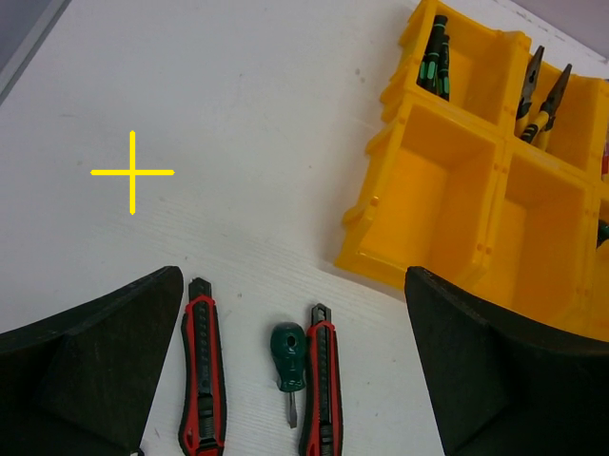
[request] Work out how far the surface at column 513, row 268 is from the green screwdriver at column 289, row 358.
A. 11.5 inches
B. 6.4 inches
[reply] A
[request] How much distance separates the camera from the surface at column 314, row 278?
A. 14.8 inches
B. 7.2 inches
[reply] A
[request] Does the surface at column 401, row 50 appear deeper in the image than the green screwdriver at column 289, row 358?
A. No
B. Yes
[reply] B
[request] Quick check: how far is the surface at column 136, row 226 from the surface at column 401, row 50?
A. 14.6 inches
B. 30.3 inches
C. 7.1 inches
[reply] A
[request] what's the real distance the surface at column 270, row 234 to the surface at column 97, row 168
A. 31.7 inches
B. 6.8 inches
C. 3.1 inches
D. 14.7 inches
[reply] B
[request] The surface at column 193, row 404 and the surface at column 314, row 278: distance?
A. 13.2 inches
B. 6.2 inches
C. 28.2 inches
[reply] B
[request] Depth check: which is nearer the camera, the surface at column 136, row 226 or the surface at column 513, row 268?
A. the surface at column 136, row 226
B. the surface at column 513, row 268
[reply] A
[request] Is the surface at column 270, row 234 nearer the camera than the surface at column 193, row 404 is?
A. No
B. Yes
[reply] A
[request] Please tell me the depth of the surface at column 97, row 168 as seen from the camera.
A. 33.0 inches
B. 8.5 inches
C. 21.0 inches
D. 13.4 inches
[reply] D
